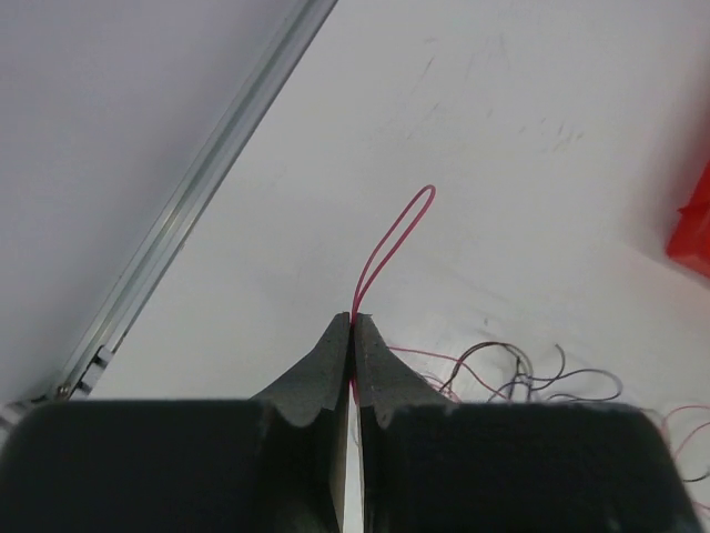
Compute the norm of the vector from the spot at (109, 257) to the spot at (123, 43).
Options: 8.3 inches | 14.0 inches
8.3 inches
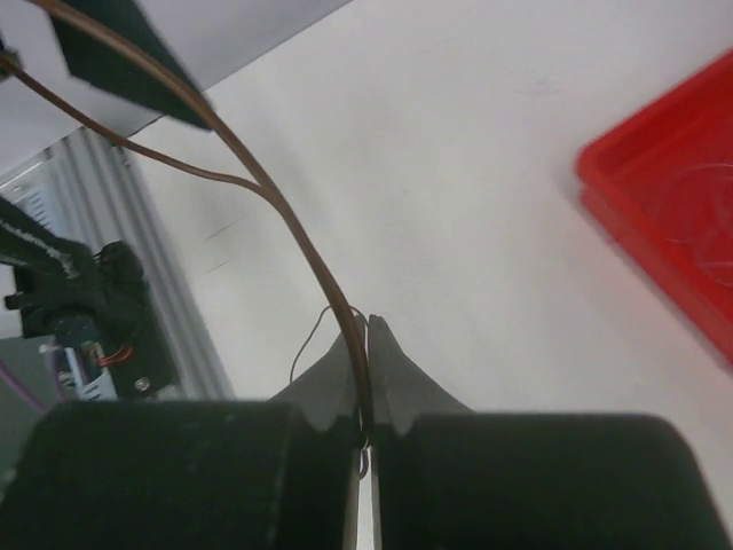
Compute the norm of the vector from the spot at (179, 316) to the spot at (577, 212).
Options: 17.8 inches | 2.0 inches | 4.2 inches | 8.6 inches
17.8 inches
